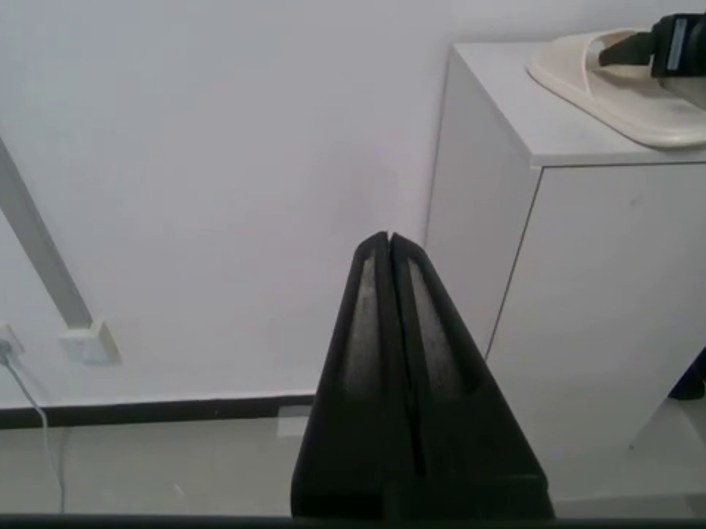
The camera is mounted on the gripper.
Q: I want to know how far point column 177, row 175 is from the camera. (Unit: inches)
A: The camera is 24.3in from point column 177, row 175.
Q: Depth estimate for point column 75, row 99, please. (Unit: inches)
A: That's 21.5in.
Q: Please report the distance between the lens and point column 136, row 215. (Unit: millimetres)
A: 649mm.
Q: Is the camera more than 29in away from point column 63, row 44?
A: no
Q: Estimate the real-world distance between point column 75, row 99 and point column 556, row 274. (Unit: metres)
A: It comes to 0.547m.
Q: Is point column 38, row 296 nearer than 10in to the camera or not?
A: no
